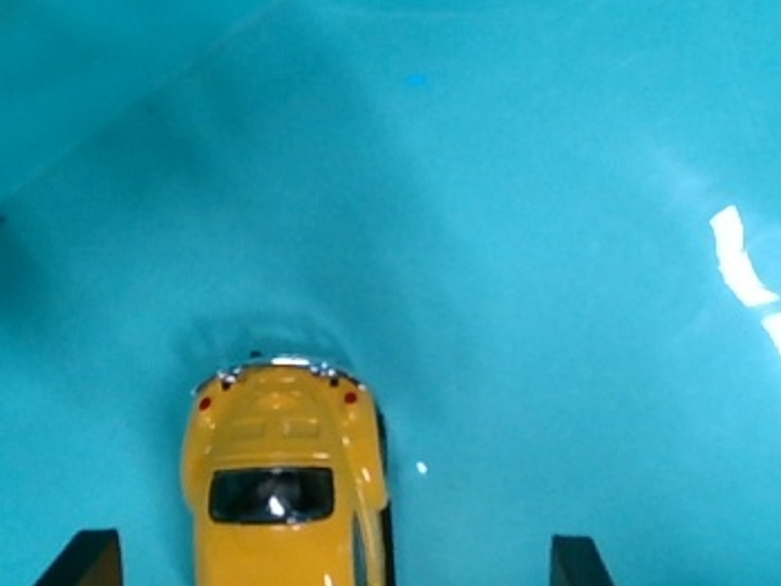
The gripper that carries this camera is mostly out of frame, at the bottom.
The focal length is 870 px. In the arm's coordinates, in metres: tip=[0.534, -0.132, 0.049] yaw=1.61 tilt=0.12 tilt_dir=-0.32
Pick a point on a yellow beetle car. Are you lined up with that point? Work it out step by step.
Yellow beetle car: pixel (287, 558)
Going straight down, the gripper lands at: (351, 509)
Offset right in the picture ≈ -0.014 m
Offset up in the picture ≈ -0.010 m
Picture right, in the arm's axes = (cos(yaw), sin(yaw)) = (cos(1.61), sin(1.61)) = (-0.039, 0.999)
Picture up, in the arm's axes = (-sin(yaw), cos(yaw)) = (-0.999, -0.039)
Move = offset right · picture right + offset up · picture up = -0.014 · (-0.039, 0.999) + (-0.010) · (-0.999, -0.039) = (0.011, -0.014) m
Goal = tip + move = (0.534, -0.132) + (0.011, -0.014) = (0.545, -0.146) m
Distance to move = √(0.011² + (-0.014)²) = 0.018 m
Lined up (within 0.02 m)? 0.018 < 0.02, so yes
